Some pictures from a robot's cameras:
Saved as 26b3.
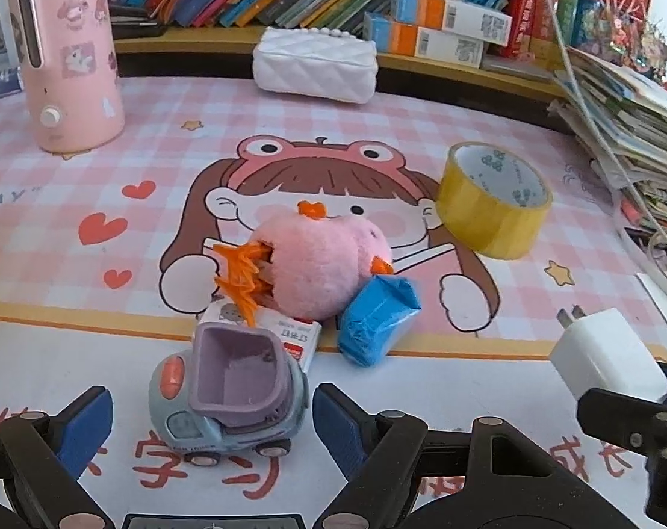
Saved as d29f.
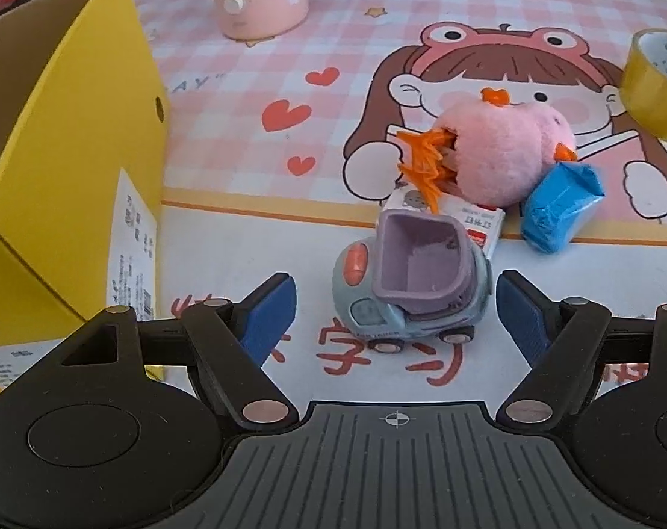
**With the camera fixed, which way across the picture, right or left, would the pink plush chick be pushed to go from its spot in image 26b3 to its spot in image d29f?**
Right.

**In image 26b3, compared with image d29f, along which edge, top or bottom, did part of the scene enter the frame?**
Top.

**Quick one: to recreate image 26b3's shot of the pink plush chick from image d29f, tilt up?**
Yes.

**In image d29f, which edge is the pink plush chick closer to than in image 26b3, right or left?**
Right.

